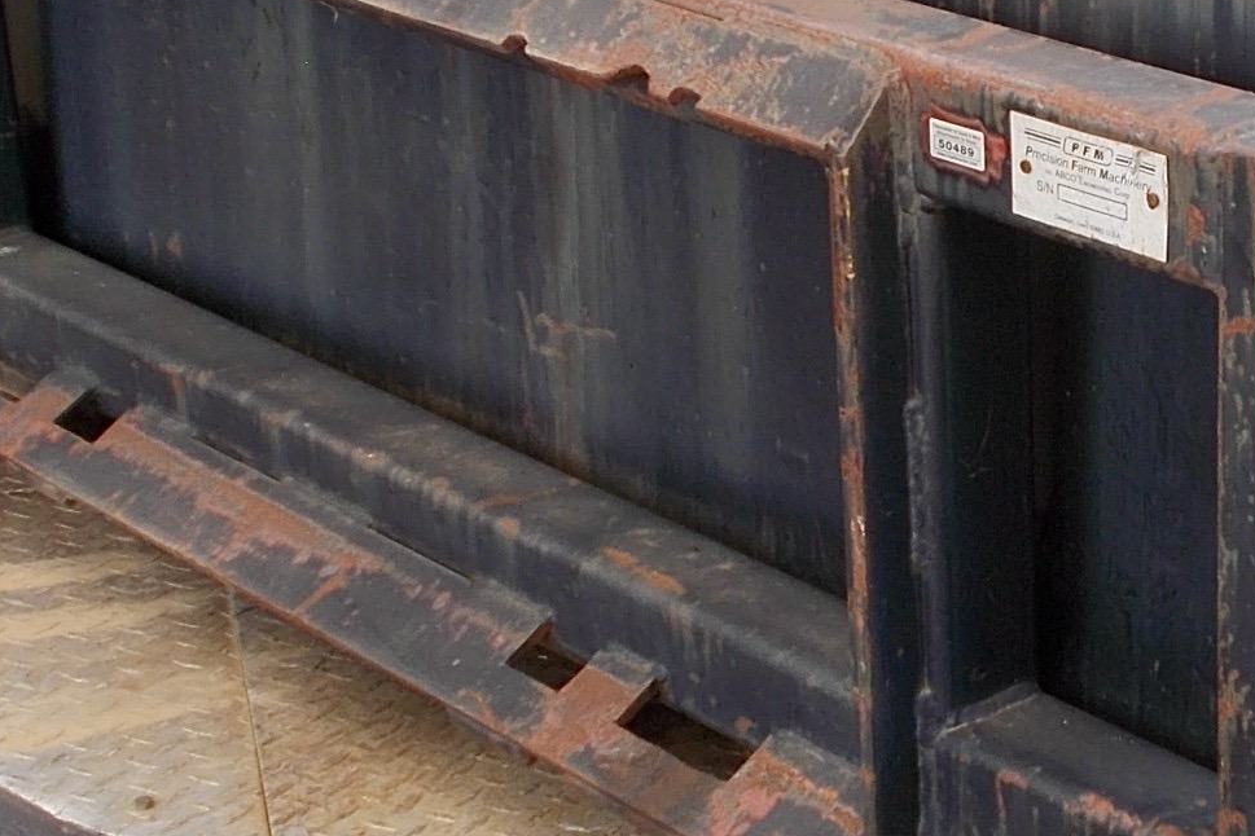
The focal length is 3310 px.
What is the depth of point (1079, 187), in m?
1.504
